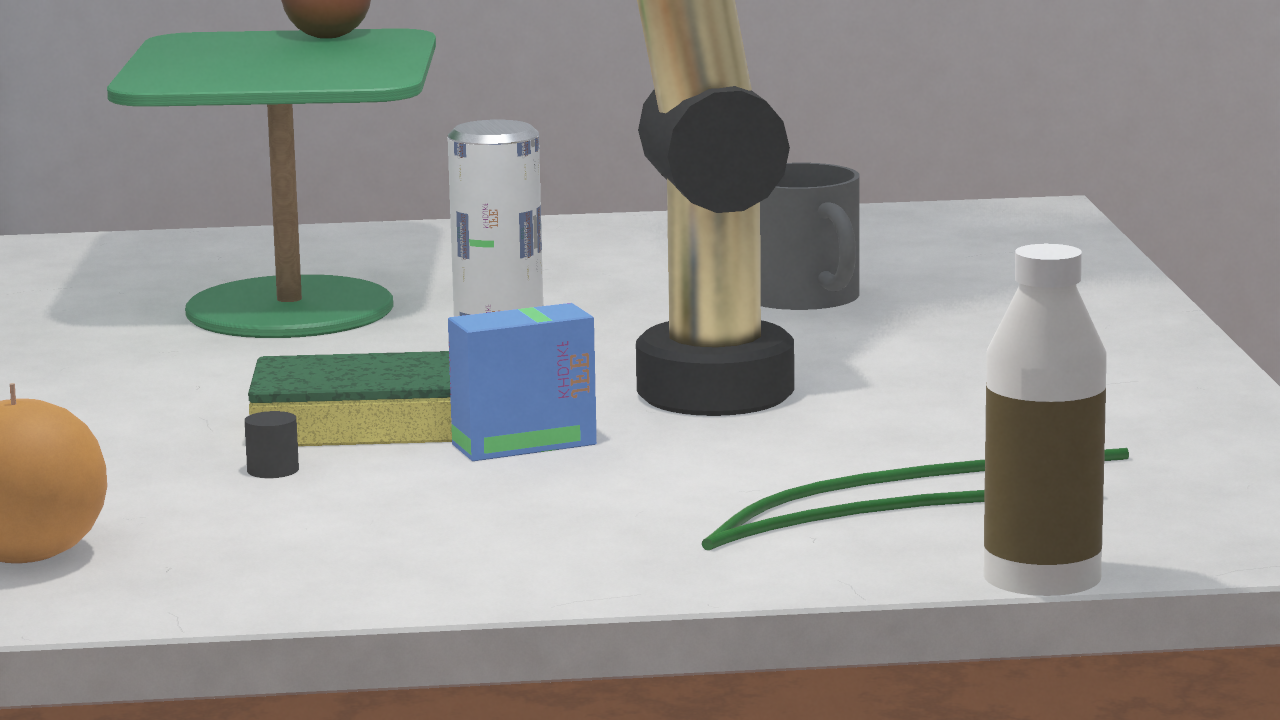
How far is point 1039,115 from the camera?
428.8 cm

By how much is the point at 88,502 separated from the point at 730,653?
0.32m

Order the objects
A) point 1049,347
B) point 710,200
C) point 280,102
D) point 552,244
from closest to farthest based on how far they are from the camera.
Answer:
point 1049,347 < point 710,200 < point 280,102 < point 552,244

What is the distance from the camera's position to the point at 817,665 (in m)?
1.43

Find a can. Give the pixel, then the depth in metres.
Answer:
(495,216), 1.809 metres

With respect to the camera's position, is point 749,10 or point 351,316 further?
point 749,10

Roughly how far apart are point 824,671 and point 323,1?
6.363 ft

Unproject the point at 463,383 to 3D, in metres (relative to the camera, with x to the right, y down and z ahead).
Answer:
(-0.093, 0.012, 1.644)

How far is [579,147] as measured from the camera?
15.635 feet

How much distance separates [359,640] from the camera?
4.627 ft

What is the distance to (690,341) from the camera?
172.8cm

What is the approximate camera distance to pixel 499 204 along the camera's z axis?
1.81 metres

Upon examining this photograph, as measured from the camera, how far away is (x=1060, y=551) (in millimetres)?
1432

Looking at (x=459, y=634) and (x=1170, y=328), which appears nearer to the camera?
(x=459, y=634)

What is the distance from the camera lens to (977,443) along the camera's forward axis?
1.66 meters

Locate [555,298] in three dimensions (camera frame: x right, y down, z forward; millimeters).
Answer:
(-53, -39, 1970)

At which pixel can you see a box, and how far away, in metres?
[522, 381], 1.646 metres

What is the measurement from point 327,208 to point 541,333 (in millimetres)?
3492

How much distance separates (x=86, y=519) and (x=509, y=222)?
403 millimetres
